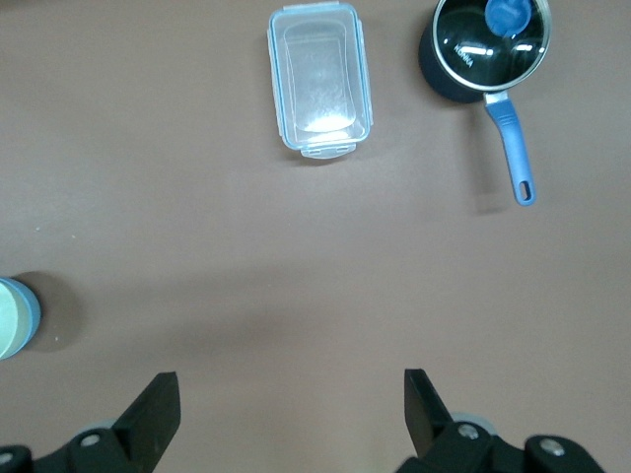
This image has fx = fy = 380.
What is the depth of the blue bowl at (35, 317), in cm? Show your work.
True size ≈ 10.5 cm
Opposite edges: (20, 283), (20, 350)
Size in the image = 350 − 283 = 67 px
Distance from the camera = focal length × true size / size in the image = 380 × 10.5 / 67 = 59.6 cm
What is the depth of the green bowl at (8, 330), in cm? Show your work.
True size ≈ 10.5 cm
Opposite edges: (20, 283), (20, 350)
Size in the image = 350 − 283 = 67 px
Distance from the camera = focal length × true size / size in the image = 380 × 10.5 / 67 = 59.6 cm
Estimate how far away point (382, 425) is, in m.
0.665
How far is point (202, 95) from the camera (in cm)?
61.8
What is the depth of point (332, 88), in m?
0.567
